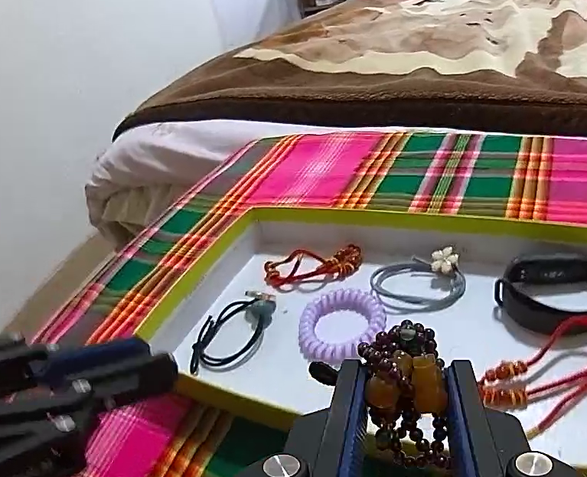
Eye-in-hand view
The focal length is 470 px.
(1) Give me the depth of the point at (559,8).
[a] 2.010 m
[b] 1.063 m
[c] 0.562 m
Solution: [b]
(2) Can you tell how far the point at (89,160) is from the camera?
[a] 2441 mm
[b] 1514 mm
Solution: [b]
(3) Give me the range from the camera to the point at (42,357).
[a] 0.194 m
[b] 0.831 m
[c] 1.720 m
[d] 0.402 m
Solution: [a]
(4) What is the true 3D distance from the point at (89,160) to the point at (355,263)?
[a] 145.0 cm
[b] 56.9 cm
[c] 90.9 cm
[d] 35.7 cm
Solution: [a]
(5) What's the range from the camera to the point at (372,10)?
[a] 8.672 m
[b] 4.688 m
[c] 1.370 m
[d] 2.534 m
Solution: [c]
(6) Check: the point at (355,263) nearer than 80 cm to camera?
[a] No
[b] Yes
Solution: [b]
